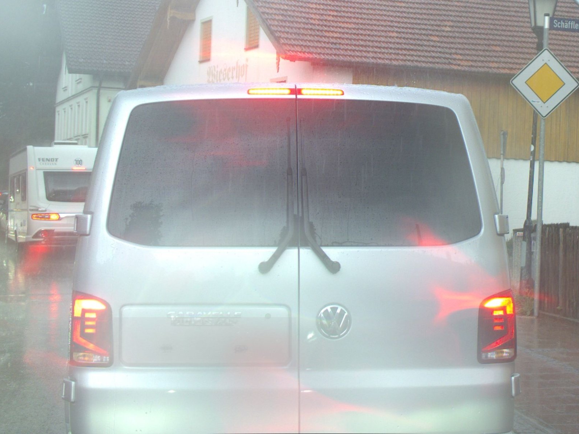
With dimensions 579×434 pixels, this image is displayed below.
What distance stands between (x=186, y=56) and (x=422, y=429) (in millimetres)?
36845

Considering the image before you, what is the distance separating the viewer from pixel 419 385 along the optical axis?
15.4 ft

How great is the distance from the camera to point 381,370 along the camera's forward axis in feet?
15.4

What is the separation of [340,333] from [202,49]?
35429mm

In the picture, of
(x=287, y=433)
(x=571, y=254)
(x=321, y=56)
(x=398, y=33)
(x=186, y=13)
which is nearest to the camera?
(x=287, y=433)

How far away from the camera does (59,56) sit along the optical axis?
66598 millimetres

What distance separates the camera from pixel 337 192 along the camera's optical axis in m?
4.69

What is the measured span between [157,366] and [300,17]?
91.6ft

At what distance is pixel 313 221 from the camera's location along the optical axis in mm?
4579

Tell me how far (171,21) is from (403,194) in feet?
117

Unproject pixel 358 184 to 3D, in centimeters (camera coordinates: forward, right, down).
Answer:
(470, 26, -12)

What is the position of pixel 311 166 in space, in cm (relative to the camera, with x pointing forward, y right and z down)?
(473, 8, -19)

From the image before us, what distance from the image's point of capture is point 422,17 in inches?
1326

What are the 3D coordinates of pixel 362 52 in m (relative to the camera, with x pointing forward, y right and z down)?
(31.06, 1.84, -4.10)

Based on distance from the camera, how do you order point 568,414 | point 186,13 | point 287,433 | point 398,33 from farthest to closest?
1. point 186,13
2. point 398,33
3. point 568,414
4. point 287,433

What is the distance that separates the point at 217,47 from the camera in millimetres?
38385

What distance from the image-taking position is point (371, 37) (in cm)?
3181

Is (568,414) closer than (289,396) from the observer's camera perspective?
No

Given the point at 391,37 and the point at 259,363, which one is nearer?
the point at 259,363

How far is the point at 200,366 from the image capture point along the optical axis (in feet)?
15.3

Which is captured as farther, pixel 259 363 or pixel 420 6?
pixel 420 6

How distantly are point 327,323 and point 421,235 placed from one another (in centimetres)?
49

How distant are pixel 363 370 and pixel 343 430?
24cm
